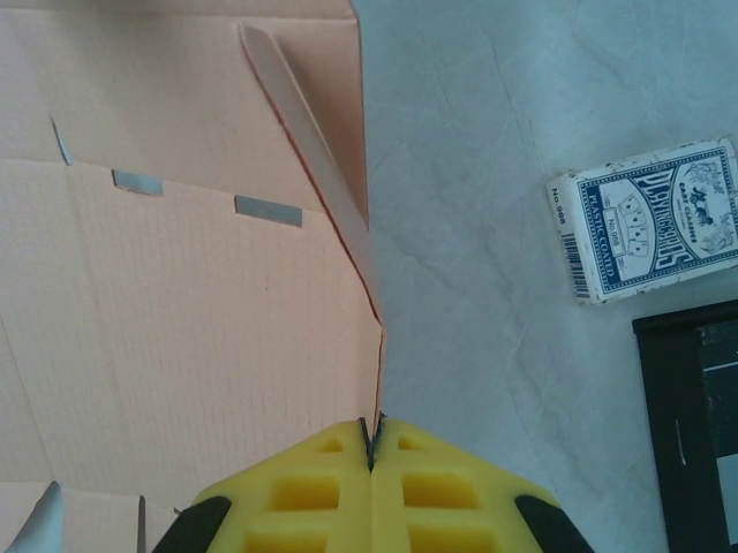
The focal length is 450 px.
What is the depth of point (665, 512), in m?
0.237
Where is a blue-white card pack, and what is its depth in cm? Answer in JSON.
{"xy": [647, 221], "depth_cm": 21.7}
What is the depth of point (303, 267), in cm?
13.4
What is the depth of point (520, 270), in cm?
23.0
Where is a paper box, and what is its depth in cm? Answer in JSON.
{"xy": [190, 328], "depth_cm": 15.3}
